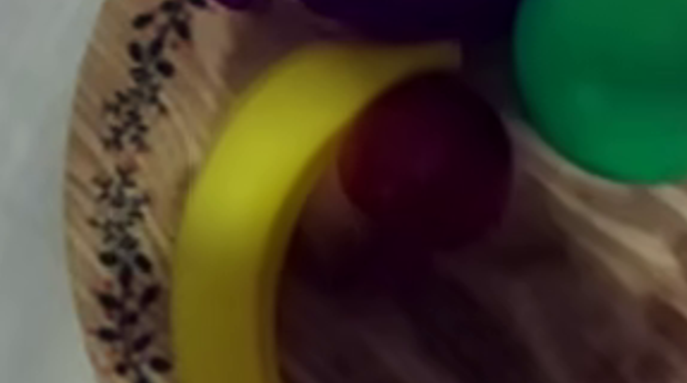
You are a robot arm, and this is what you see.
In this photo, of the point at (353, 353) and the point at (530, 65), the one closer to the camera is the point at (530, 65).
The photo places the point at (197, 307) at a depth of 0.26 m.
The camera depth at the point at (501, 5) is 0.25 m.
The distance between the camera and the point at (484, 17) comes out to 0.25 m.
